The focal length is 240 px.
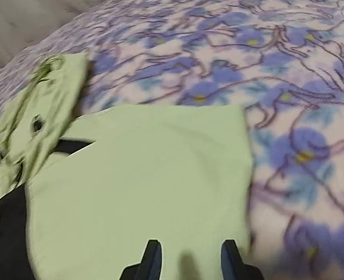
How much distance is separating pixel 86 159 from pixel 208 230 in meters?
0.16

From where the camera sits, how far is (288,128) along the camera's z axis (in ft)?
0.63

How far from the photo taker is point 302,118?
19.3cm

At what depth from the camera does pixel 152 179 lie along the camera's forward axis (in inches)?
7.88

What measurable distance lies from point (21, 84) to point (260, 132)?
0.66m

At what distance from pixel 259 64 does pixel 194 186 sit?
172 millimetres

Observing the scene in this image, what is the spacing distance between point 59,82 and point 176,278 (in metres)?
0.41

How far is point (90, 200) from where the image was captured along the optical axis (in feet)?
0.70

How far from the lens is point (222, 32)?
327mm

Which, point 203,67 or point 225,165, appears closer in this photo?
point 225,165

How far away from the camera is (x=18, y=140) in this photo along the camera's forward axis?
0.35 meters

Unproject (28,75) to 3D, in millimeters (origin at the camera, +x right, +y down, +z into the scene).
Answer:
(-424, -210, 592)

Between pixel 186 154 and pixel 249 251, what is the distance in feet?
0.32

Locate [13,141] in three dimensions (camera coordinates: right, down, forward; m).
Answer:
(-0.285, -0.012, 0.356)

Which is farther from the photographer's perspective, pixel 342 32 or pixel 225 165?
pixel 342 32

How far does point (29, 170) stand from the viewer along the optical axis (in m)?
0.29

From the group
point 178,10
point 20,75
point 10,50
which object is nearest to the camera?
point 178,10

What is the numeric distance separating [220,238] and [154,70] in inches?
9.67

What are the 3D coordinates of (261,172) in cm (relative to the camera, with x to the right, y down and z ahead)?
(7.2, 2.5, 17.7)

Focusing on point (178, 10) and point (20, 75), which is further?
point (20, 75)

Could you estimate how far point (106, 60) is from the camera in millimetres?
406

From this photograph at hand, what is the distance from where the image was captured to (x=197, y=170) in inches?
7.46

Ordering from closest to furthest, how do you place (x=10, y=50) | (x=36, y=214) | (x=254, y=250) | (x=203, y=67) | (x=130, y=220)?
(x=254, y=250) < (x=130, y=220) < (x=36, y=214) < (x=203, y=67) < (x=10, y=50)
